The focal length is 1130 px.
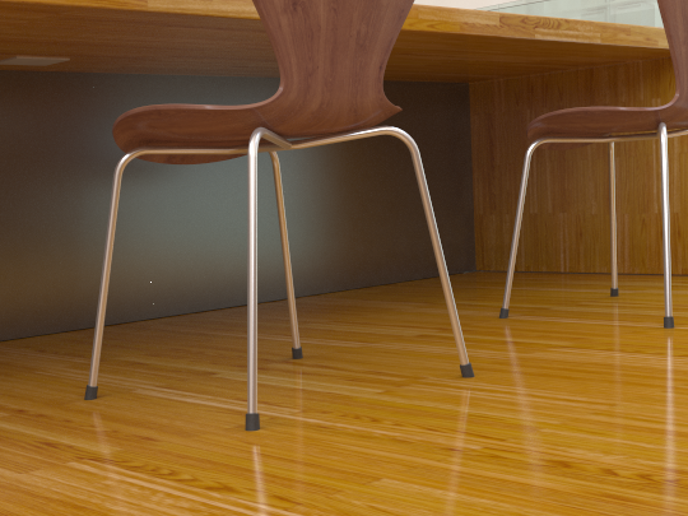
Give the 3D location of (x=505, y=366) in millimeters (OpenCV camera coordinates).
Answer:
(242, 163, 1708)

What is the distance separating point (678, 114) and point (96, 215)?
122 cm

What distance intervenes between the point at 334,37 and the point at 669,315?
2.95 ft

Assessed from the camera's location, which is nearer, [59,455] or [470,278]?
[59,455]

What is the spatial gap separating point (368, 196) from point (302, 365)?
1.33 metres

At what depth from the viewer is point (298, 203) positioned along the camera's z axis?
291 cm

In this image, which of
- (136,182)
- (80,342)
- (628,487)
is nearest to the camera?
(628,487)

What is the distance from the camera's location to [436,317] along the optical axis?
234 centimetres

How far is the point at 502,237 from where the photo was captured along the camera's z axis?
3.34m

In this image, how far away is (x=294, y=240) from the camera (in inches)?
114

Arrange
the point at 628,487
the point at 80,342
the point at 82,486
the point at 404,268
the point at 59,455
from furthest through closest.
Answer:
the point at 404,268 > the point at 80,342 > the point at 59,455 > the point at 82,486 > the point at 628,487

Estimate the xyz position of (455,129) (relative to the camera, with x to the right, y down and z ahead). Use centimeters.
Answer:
(32, -37, 335)

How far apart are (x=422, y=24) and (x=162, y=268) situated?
86cm

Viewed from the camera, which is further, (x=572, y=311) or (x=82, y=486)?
(x=572, y=311)

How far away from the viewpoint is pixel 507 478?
107 centimetres

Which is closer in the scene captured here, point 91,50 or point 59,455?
point 59,455

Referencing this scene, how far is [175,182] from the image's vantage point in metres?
2.63

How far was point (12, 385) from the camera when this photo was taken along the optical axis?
1753mm

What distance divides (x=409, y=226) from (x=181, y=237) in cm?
80

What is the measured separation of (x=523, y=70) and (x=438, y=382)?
5.52 ft

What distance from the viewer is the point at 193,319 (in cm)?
255

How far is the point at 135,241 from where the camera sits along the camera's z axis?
8.37 ft

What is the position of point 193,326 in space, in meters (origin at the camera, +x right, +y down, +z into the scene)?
(-0.32, 0.15, 2.40)
